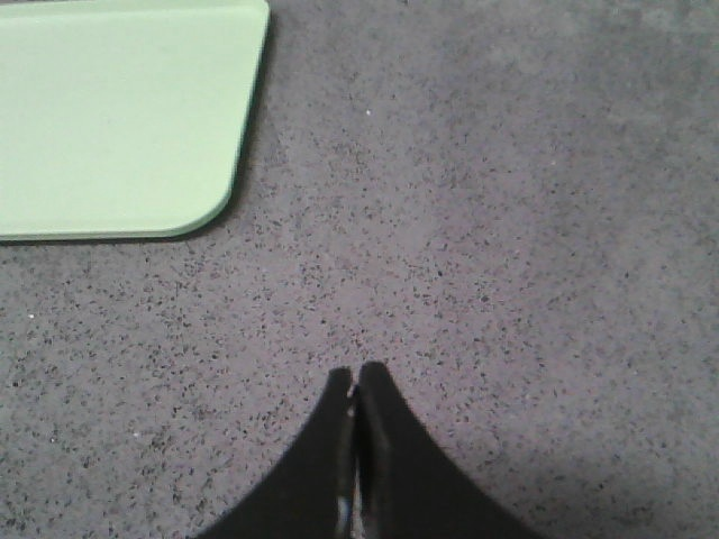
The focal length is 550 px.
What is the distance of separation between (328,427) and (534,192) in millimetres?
266

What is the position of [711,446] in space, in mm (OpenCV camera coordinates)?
(147, 79, 231)

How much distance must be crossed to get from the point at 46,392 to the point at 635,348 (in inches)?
10.96

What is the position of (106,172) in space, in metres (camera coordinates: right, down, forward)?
(-0.158, -0.053, 0.353)

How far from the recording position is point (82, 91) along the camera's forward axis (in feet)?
1.328

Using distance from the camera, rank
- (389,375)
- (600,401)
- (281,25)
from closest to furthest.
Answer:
1. (389,375)
2. (600,401)
3. (281,25)

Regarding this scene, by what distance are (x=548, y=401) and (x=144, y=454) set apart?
180 millimetres

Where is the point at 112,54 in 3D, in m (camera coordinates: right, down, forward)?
(-0.189, -0.157, 0.434)

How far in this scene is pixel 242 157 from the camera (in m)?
0.357

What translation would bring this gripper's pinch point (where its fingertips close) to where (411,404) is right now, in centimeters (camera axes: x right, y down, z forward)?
(2.2, 3.5, 13.3)

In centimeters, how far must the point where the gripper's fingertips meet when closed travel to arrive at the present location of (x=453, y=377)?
14.8

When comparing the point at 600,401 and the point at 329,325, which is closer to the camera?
the point at 600,401

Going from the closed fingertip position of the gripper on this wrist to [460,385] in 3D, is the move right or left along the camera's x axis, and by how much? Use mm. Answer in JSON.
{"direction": "right", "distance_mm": 45}

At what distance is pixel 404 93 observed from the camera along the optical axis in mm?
387

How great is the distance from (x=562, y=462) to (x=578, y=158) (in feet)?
0.607

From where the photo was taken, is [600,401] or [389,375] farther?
[600,401]

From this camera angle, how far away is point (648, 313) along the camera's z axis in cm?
27.0

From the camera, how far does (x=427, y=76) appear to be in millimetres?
397

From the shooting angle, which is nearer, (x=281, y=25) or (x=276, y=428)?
(x=276, y=428)

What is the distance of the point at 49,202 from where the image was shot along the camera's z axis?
339mm

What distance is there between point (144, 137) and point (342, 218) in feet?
0.505

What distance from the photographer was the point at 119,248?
1.043 feet

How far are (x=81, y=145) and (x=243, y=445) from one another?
24.0 cm

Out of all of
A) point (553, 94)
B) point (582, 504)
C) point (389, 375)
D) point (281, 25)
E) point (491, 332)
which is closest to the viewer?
point (389, 375)

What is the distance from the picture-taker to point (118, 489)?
23.7cm

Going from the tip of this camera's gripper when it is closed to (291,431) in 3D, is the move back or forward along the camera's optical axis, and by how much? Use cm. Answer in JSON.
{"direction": "forward", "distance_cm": 13.0}

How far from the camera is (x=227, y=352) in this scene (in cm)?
27.3
